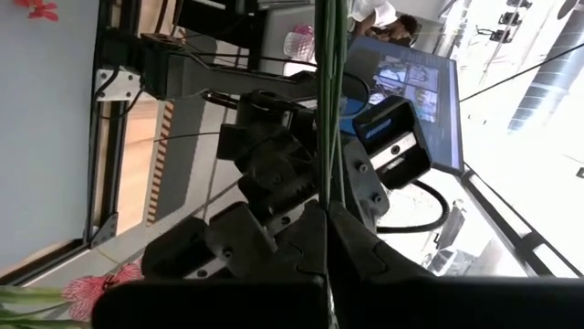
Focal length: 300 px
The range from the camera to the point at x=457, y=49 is 160.0 inches.
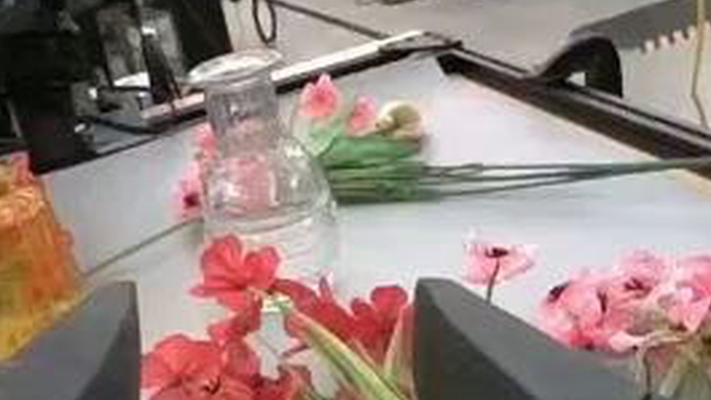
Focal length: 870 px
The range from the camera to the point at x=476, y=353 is 3.5 inches.
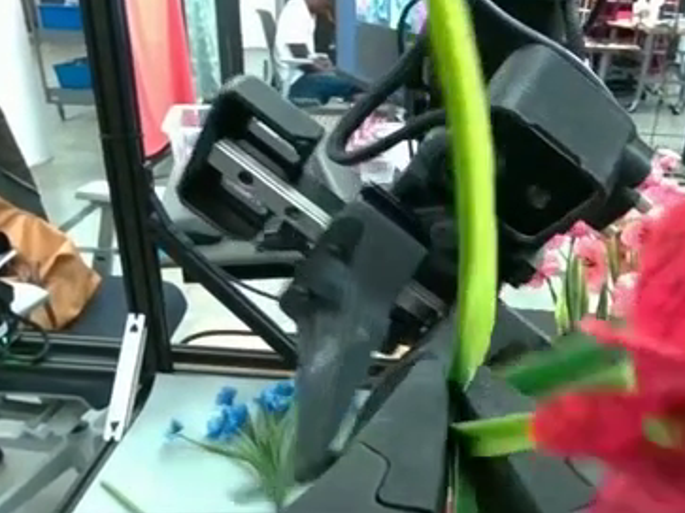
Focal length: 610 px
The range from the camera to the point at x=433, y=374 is 3.8 inches.
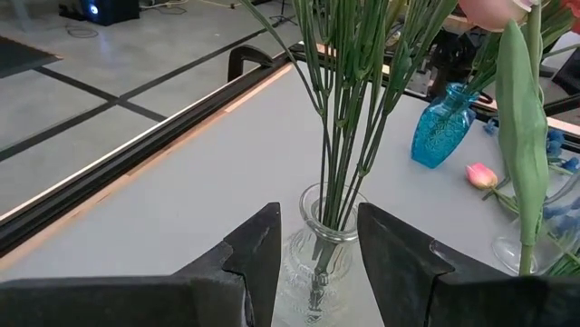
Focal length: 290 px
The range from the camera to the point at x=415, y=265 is 2.6 inches.
